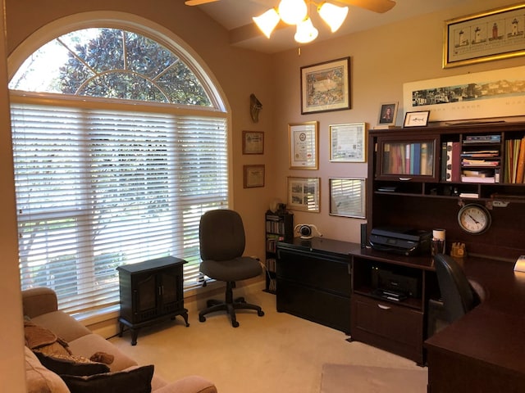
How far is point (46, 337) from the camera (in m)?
2.207
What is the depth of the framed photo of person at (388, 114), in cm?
374.1
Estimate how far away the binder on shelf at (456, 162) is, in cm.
304.1
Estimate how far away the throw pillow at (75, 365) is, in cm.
166.1
